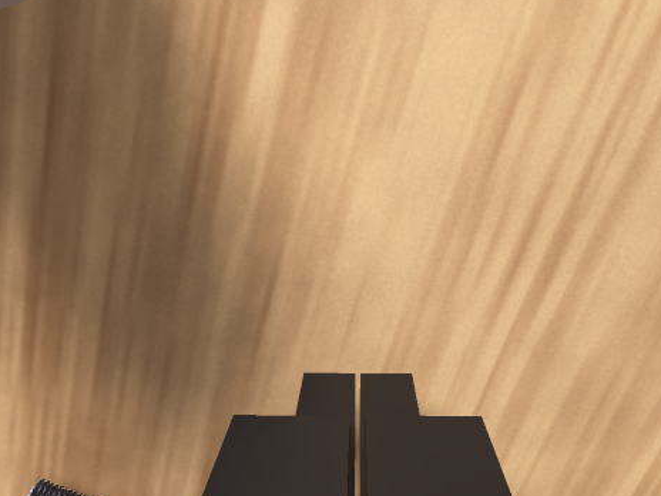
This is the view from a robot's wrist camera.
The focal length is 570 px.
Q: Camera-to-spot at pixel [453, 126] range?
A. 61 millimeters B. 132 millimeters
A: B
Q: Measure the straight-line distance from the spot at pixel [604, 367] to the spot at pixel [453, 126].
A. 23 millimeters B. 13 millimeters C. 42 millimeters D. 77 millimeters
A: D
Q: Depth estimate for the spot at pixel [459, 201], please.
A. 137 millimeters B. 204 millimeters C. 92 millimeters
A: A
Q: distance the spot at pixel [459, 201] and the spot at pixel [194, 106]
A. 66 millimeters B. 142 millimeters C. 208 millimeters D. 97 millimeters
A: A
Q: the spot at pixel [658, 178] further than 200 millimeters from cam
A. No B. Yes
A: A
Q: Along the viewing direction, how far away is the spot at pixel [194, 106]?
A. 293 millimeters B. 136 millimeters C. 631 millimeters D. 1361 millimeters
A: B
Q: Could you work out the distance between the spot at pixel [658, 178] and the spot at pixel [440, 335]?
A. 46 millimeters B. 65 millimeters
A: B
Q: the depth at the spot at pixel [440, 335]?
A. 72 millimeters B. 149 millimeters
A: B
